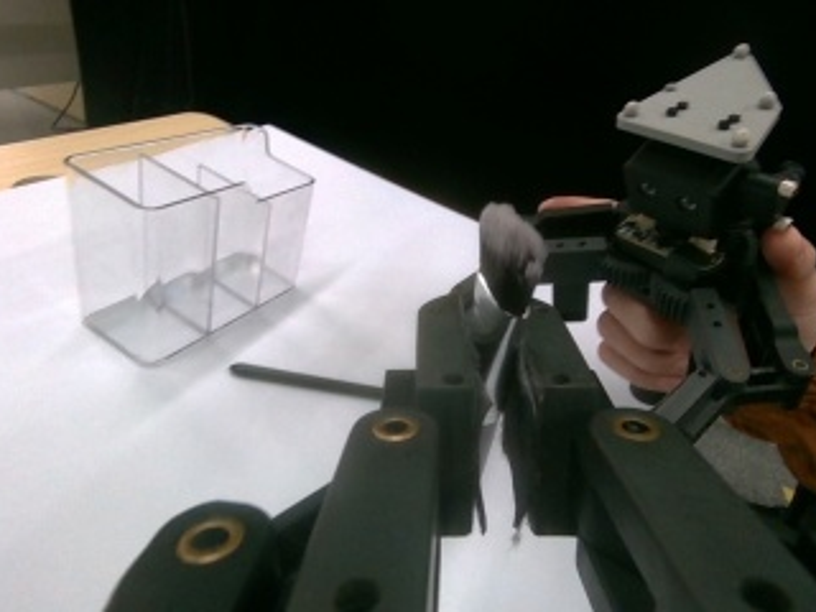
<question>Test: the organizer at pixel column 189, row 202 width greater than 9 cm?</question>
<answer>Yes</answer>
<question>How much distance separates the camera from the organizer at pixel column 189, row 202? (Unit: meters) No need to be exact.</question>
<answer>0.27 m</answer>
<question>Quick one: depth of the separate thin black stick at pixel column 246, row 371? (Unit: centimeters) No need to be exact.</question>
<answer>32 cm</answer>
